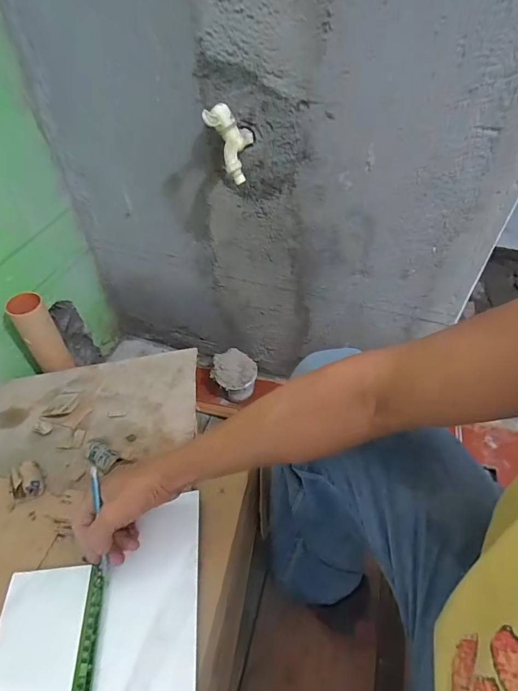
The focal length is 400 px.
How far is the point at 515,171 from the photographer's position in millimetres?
521

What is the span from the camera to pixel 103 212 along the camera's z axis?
790mm

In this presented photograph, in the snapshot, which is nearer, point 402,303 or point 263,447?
point 263,447

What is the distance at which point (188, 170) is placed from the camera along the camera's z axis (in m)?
0.671

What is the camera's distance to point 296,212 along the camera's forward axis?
65.9cm

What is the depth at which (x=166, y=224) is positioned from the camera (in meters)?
0.769

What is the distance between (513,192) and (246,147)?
1.229 ft

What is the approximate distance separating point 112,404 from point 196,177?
1.317 ft

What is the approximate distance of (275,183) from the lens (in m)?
0.635

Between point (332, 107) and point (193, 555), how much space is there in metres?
0.592

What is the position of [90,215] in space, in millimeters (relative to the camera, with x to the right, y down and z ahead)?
(-336, -258, 805)

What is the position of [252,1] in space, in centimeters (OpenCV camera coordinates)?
(-0.8, -41.1, 48.3)

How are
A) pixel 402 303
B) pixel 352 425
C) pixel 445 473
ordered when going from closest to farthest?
pixel 352 425, pixel 445 473, pixel 402 303

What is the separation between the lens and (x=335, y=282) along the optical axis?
0.736 m

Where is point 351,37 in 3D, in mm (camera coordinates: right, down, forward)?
(109, -362, 475)

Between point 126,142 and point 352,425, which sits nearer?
point 352,425

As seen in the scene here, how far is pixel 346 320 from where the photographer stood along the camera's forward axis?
0.790 meters

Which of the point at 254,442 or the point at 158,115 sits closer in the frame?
the point at 254,442

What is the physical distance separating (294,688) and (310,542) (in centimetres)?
24.0

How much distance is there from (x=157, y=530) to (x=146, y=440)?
0.153 metres

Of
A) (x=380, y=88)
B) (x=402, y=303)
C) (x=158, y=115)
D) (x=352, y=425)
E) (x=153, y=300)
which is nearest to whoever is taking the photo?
(x=352, y=425)

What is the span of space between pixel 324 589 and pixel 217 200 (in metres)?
0.634

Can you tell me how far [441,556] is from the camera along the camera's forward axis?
39.6 centimetres
